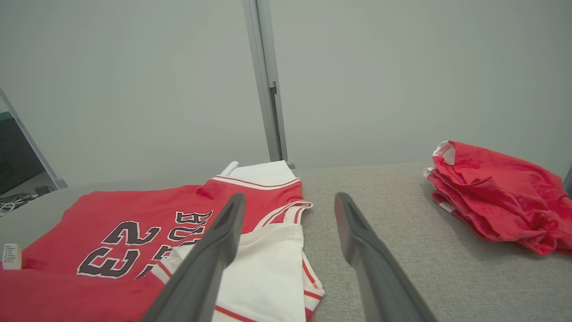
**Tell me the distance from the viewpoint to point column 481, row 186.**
22.7 cm

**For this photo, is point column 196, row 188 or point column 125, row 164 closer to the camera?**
point column 196, row 188

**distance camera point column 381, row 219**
28.2 cm

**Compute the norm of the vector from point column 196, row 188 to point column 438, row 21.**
71.4 cm

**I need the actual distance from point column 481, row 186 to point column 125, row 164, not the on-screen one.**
107.5 cm

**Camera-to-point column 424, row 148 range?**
70.1 cm

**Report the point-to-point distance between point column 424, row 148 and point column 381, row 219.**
55.1 cm

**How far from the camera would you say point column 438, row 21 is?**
54.7 cm

